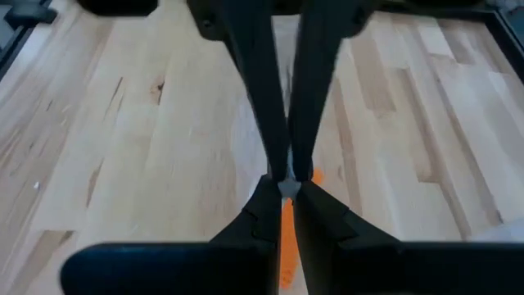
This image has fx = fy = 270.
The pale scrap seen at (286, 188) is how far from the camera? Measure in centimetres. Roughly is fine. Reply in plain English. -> About 9 centimeters.
